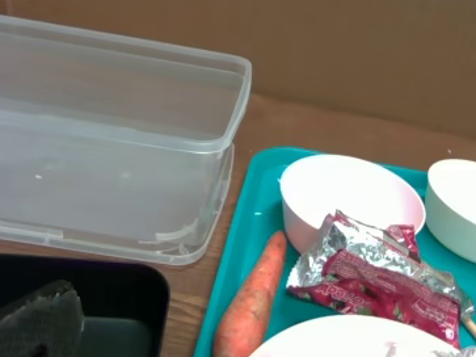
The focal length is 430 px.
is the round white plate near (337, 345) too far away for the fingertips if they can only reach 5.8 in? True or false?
True
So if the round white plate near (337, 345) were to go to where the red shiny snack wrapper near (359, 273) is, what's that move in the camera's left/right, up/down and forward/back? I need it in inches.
0.6 in to the right, 1.6 in up, 0.4 in forward
